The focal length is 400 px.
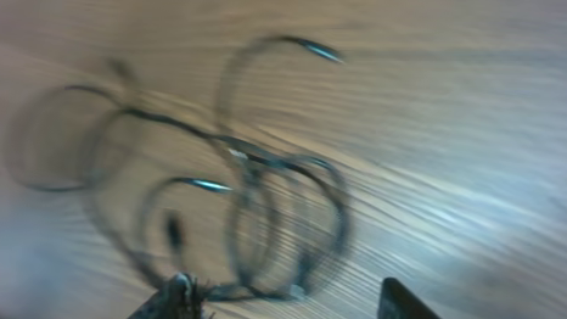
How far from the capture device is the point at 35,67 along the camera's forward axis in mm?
612

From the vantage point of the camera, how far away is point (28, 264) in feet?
1.757

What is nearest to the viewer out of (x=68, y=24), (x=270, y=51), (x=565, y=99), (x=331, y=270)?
(x=565, y=99)

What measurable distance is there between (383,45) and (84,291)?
1.430 feet

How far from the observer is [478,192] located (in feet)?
0.974

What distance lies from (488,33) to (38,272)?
58.6 cm

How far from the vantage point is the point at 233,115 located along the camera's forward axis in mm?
419

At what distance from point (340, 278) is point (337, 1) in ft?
0.854

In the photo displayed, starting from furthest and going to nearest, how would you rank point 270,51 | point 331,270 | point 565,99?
point 270,51 → point 331,270 → point 565,99

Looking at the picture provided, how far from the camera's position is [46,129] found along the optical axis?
1.869 ft

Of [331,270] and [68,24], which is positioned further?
[68,24]

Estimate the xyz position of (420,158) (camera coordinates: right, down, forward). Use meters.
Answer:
(0.113, -0.001, 0.321)

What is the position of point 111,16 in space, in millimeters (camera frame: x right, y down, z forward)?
(-238, -199, 548)

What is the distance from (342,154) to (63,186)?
15.27 inches

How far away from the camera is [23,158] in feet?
1.915

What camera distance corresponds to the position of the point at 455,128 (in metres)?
0.312

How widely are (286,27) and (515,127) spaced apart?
0.772 ft

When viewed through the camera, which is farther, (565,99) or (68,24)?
(68,24)

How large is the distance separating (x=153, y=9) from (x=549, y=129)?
46.2 cm

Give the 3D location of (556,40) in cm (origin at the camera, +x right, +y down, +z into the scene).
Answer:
(20.7, -9.0, 28.8)

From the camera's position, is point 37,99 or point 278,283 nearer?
point 278,283

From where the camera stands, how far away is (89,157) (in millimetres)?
516

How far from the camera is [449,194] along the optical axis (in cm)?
30.6
